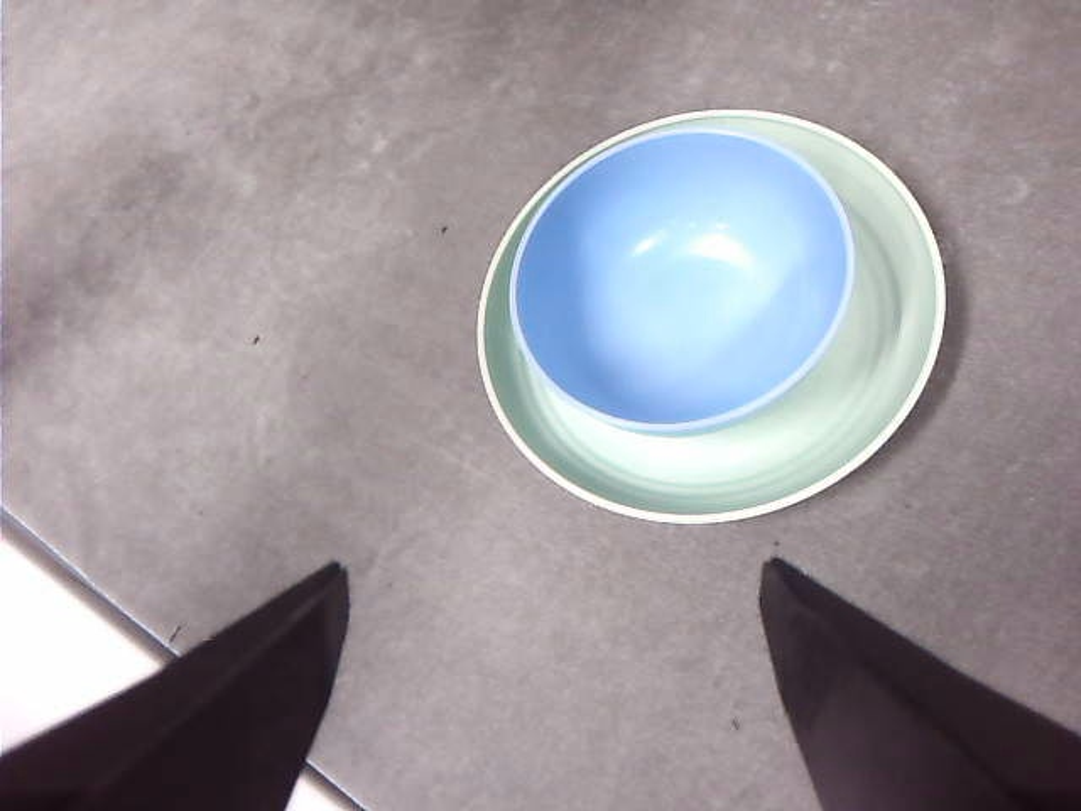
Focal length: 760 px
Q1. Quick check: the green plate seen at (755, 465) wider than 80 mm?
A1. Yep.

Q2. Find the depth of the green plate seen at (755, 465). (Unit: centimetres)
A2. 32.3 cm, roughly.

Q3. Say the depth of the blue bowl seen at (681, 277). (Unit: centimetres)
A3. It's about 37.5 cm away.

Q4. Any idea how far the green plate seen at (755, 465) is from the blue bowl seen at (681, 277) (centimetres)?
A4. Around 10.5 cm.

